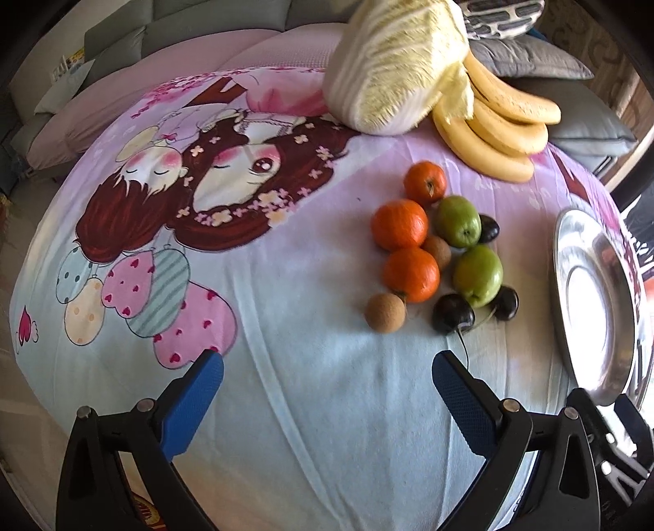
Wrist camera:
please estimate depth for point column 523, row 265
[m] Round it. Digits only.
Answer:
0.18
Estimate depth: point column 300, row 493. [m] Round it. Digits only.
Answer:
0.12
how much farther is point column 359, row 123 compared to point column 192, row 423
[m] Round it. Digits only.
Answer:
0.14
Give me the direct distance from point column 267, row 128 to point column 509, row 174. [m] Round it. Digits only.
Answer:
0.28
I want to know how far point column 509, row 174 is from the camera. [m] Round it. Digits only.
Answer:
0.21
